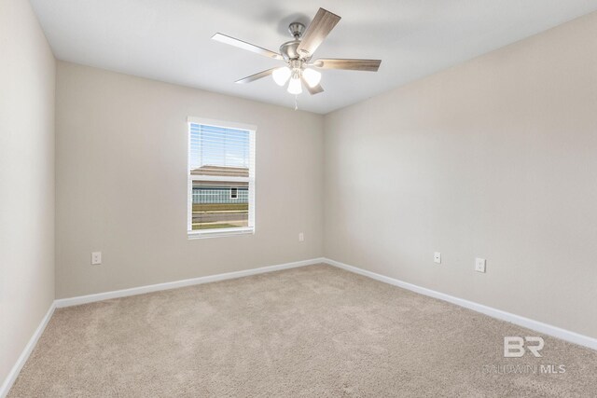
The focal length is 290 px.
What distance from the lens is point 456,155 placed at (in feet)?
9.21

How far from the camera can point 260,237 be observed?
3941 millimetres

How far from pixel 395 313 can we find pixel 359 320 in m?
0.37

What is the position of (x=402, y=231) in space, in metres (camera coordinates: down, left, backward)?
(0.37, -1.19, -3.34)

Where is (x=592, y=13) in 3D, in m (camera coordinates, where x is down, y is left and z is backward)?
(-1.26, -2.00, -1.98)

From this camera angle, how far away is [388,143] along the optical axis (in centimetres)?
350

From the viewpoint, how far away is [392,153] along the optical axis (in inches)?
136

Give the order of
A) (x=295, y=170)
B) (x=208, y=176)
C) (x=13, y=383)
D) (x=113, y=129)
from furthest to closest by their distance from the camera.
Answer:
(x=295, y=170) → (x=208, y=176) → (x=113, y=129) → (x=13, y=383)

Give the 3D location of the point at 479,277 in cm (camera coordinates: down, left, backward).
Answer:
(71, -164, -264)

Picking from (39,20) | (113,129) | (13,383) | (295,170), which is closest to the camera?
(13,383)

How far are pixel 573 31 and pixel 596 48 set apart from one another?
0.21 metres

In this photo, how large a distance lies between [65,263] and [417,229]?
3.52 metres

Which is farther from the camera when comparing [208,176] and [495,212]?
[208,176]

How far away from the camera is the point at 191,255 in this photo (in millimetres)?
3422

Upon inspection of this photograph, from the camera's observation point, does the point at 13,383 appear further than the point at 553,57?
No

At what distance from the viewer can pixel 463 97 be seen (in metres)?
2.75

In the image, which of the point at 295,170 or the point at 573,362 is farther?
the point at 295,170

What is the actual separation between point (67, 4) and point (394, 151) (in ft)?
10.3

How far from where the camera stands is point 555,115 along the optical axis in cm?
217

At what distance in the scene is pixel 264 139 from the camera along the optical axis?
3.95m

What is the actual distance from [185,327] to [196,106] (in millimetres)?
2396

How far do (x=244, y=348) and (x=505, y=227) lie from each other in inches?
90.7

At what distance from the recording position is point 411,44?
94.6 inches
